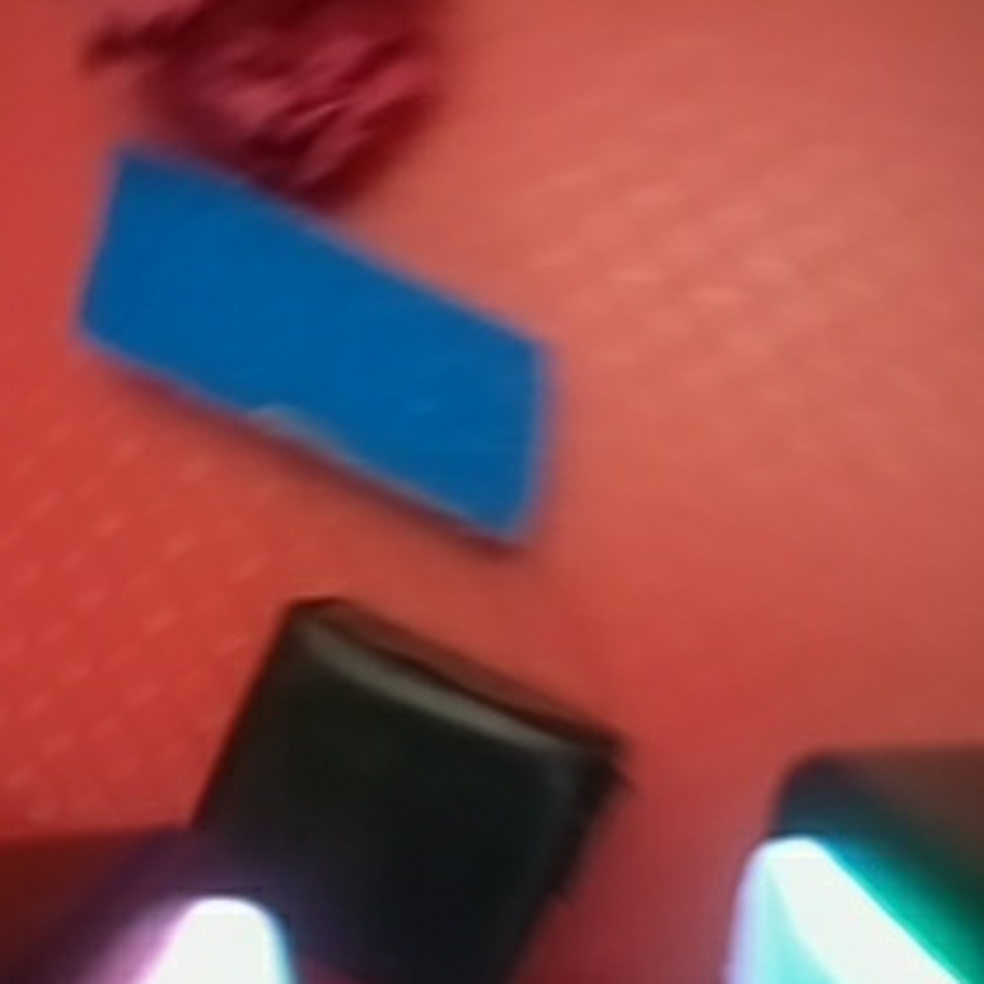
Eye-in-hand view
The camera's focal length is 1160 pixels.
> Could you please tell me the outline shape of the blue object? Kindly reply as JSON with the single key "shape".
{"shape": "rectangular"}
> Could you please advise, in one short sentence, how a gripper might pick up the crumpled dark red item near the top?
Please pinch a raised fold gently and lift it slowly, as it looks soft and crumpled.
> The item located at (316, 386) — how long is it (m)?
0.065
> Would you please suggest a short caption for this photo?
Blurry gripper view of objects on red
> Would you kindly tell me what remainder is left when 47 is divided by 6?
A remainder of 5
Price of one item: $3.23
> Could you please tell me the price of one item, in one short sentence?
One item costs $3.23.
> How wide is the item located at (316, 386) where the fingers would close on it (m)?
0.024
